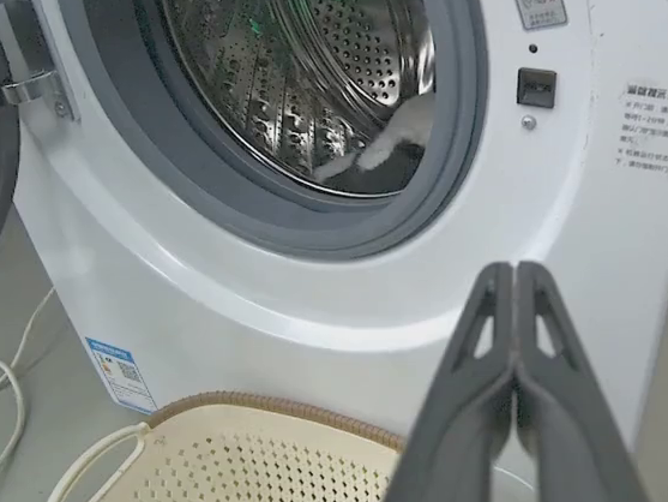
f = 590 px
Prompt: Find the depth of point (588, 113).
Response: Approximately 298 millimetres.

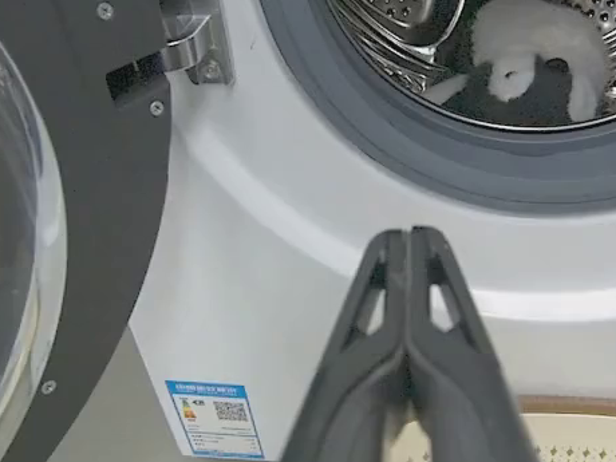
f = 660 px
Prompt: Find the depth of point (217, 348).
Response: Approximately 534 millimetres.

